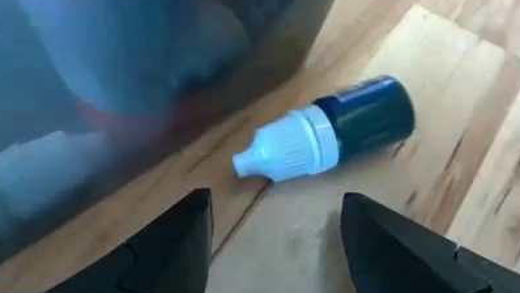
how far to strafe and how far to raise or lower to aim at the dark blue bottle at (329,128)
No need to be exact. Say it as you would aloud.
Answer:
One centimetre to the right; two centimetres up.
